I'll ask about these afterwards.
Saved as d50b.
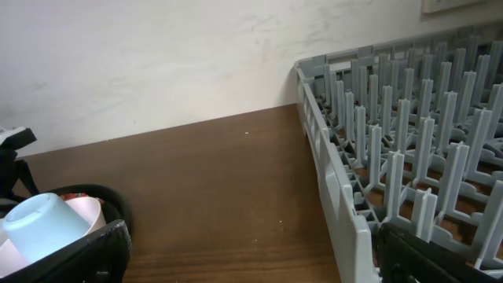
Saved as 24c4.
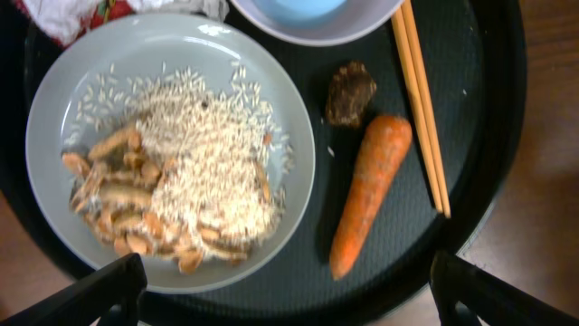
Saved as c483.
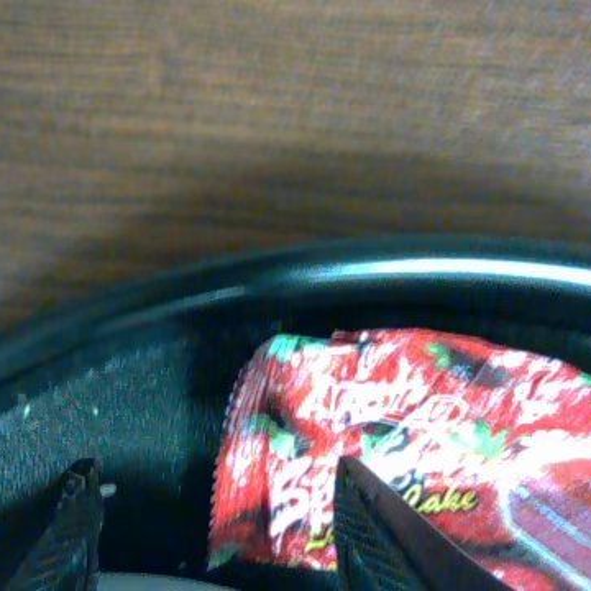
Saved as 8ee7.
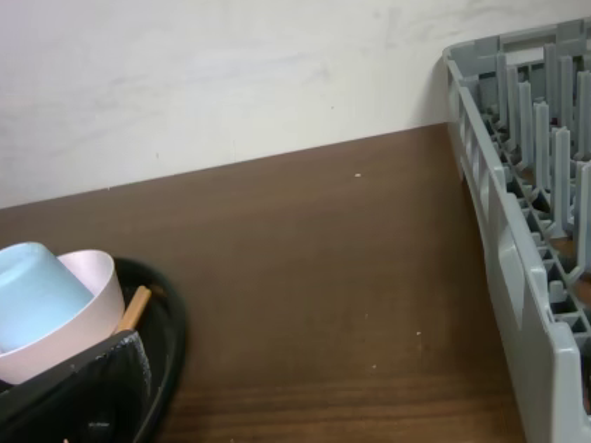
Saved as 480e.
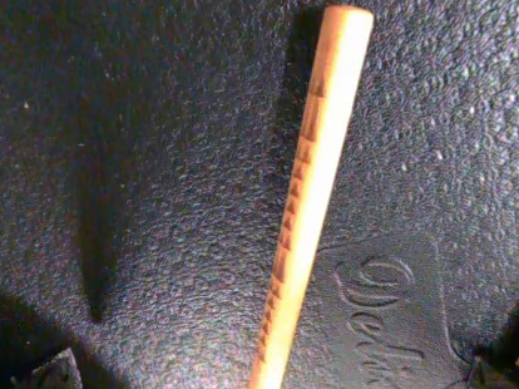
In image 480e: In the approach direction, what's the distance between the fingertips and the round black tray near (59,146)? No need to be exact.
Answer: Approximately 1cm.
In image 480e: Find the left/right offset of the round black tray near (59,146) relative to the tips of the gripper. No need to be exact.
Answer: 4cm to the left.
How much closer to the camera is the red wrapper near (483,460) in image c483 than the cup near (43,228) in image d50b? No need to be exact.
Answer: 18cm.
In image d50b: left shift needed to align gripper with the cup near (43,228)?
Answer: Yes.
